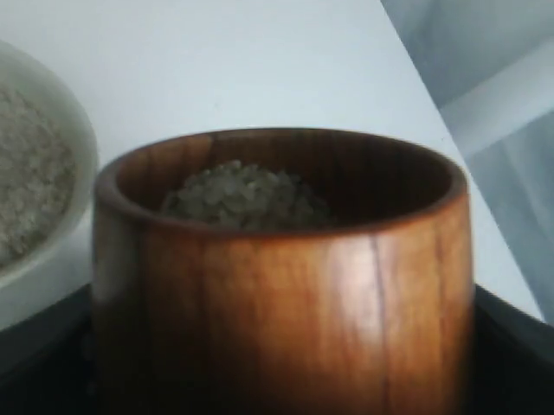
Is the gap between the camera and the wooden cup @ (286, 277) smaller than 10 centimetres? Yes.
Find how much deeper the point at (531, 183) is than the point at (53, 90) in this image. About 32.1 centimetres.
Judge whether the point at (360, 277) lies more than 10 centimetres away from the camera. No.
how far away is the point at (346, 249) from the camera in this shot About 6.1 centimetres.
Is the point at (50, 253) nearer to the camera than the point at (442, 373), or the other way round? The point at (442, 373).
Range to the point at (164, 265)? About 6.3 centimetres.
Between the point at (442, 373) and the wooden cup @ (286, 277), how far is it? About 3.5 centimetres.
